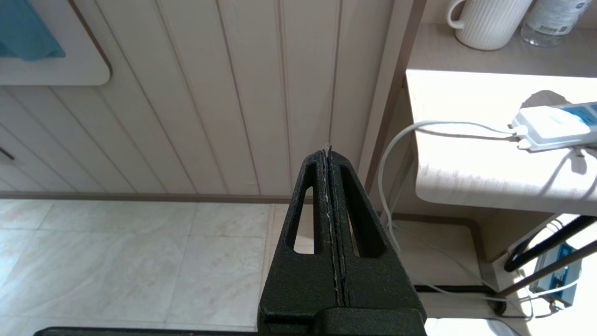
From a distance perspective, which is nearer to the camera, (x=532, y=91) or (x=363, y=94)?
(x=532, y=91)

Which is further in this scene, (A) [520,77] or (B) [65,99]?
(B) [65,99]

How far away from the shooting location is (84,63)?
2.188ft

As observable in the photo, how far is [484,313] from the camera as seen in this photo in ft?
2.918

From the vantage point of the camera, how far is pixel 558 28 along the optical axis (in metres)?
0.472

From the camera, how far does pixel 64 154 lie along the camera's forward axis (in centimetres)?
94.0

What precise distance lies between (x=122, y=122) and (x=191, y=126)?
0.612 ft

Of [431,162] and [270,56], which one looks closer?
[431,162]

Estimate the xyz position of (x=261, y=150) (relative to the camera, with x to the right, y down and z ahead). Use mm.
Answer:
(-109, -67, 899)

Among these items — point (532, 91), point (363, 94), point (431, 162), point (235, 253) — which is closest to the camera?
point (431, 162)

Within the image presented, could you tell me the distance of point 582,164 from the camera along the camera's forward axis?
1.192ft

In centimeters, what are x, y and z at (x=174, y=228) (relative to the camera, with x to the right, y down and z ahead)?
(-43.4, 19.5, 105.1)

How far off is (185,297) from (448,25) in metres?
0.973

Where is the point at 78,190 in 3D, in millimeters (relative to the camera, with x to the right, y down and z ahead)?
(-809, 63, 1099)

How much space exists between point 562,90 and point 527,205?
19.5cm

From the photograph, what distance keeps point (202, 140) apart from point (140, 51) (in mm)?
283

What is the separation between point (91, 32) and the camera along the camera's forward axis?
621 mm

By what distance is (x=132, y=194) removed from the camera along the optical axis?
1094 mm

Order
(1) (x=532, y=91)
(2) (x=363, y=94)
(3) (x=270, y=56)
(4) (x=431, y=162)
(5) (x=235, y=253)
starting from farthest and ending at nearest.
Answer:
(5) (x=235, y=253), (2) (x=363, y=94), (3) (x=270, y=56), (1) (x=532, y=91), (4) (x=431, y=162)

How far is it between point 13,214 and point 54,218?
0.604 ft

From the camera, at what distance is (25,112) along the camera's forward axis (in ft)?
2.651

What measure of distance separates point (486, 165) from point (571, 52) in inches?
12.14

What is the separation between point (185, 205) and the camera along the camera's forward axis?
110.3 centimetres
